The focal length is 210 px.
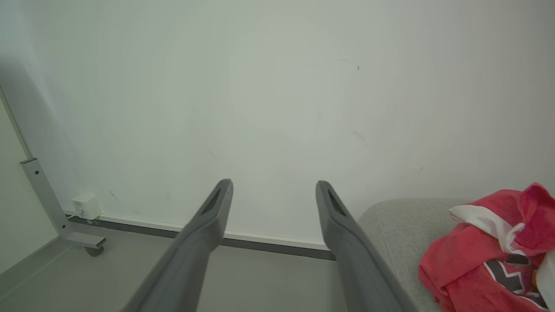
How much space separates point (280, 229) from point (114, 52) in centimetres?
74.5

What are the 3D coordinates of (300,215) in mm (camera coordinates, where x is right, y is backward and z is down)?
(85, -695, 142)

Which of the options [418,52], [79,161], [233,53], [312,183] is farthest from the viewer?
[79,161]

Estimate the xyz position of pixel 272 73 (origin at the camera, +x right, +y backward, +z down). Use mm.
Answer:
(-6, -531, -247)

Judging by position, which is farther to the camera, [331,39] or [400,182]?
[400,182]

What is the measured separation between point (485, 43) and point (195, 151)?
0.77 metres

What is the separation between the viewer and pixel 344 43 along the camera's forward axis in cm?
47.1

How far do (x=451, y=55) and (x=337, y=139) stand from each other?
0.30 meters

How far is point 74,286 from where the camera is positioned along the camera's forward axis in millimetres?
671

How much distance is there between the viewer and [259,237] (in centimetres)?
76.4

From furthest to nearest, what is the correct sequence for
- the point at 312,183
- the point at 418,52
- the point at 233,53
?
the point at 312,183 → the point at 233,53 → the point at 418,52

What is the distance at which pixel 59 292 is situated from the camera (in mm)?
649

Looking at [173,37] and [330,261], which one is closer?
[173,37]

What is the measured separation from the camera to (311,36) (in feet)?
1.57

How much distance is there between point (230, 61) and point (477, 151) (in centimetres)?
66.1

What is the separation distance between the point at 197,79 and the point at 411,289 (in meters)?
0.64

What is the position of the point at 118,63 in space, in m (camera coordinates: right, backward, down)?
(-0.462, -0.613, -0.320)

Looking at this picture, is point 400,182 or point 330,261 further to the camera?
point 330,261

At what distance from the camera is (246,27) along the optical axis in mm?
500

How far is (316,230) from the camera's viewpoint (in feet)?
2.32

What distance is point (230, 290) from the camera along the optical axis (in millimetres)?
649

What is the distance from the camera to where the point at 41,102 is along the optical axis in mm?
743

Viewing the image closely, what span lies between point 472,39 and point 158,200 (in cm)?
102.5
